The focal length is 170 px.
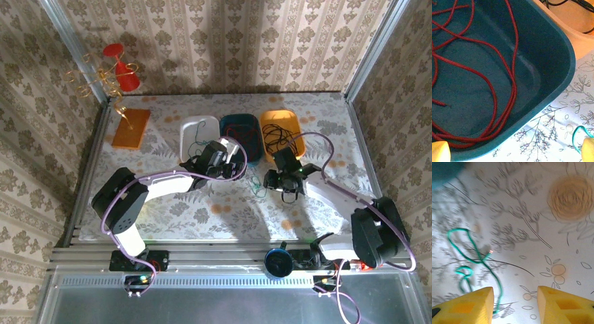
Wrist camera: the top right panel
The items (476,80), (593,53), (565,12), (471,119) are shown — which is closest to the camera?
(471,119)

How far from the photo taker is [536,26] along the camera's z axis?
0.19 metres

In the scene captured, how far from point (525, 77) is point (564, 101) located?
0.06 meters

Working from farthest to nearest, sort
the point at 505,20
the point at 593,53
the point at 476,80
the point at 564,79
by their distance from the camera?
the point at 593,53
the point at 505,20
the point at 476,80
the point at 564,79

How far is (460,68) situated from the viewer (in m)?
0.20

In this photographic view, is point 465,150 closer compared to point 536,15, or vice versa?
point 465,150

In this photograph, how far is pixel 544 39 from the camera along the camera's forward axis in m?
0.19

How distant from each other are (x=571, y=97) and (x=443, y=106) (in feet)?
0.50

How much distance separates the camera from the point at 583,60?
248 mm

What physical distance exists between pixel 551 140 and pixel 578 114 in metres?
0.05

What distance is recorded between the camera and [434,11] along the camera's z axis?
0.745 ft

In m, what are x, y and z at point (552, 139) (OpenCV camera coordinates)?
(0.044, 0.066, 0.187)

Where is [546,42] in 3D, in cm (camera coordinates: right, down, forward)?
(3.6, -4.2, 18.5)

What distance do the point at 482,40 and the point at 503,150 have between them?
13.9 centimetres

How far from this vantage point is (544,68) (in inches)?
7.89

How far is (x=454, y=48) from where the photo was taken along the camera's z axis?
0.21 m

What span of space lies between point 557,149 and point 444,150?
13.4 cm

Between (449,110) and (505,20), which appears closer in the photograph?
(449,110)

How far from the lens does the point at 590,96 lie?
22.3 cm

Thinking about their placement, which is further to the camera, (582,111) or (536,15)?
(582,111)

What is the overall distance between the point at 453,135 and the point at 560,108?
125 mm

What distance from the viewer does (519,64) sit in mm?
217

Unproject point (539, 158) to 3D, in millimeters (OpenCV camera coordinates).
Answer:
(28, 82, 176)
